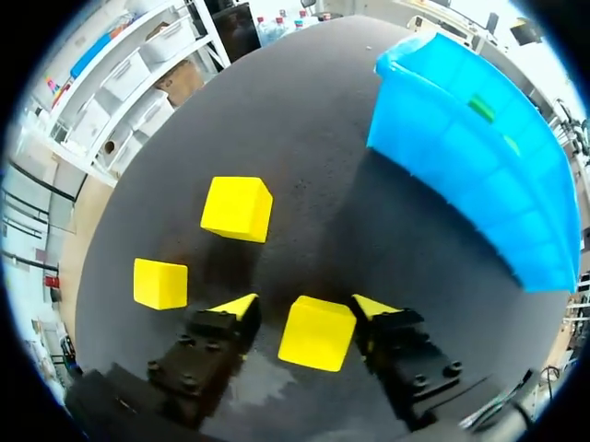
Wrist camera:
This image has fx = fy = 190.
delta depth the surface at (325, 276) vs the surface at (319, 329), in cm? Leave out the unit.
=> 3.4
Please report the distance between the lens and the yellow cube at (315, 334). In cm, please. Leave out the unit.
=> 7.6
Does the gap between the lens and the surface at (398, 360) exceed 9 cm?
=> No.
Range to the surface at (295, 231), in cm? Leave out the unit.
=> 11.9
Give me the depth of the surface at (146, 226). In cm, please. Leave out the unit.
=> 13.1
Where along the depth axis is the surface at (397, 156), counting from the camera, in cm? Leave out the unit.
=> 11.3
